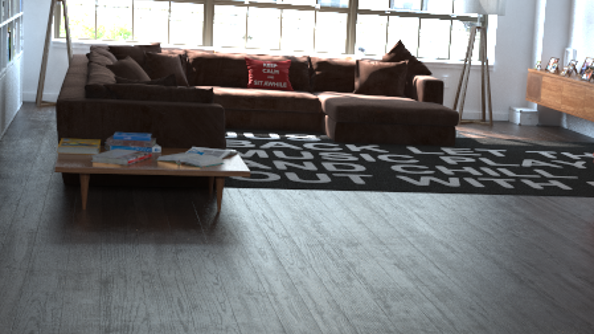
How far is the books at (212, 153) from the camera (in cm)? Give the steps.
Endpoints: (187, 152), (235, 154)
True span ≈ 30.8 cm
Apparent span = sqrt((235 - 187)^2 + (154 - 152)^2) = 48 px
Focal length ≈ 1170 px
Distance from the camera = focal length * true span / apparent span = 1170 * 30.8 / 48 = 750.8 cm
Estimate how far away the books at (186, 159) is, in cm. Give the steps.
Endpoints: (161, 155), (223, 161)
True span ≈ 37.8 cm
Apparent span = sqrt((223 - 161)^2 + (161 - 155)^2) = 62 px
Distance from the camera = focal length * true span / apparent span = 1170 * 37.8 / 62 = 713.3 cm
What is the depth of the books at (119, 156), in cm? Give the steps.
Endpoints: (93, 155), (151, 158)
True span ≈ 34.9 cm
Apparent span = sqrt((151 - 93)^2 + (158 - 155)^2) = 58 px
Distance from the camera = focal length * true span / apparent span = 1170 * 34.9 / 58 = 704.0 cm
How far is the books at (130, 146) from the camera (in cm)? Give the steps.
Endpoints: (109, 144), (162, 149)
True span ≈ 34.0 cm
Apparent span = sqrt((162 - 109)^2 + (149 - 144)^2) = 53 px
Distance from the camera = focal length * true span / apparent span = 1170 * 34.0 / 53 = 750.6 cm
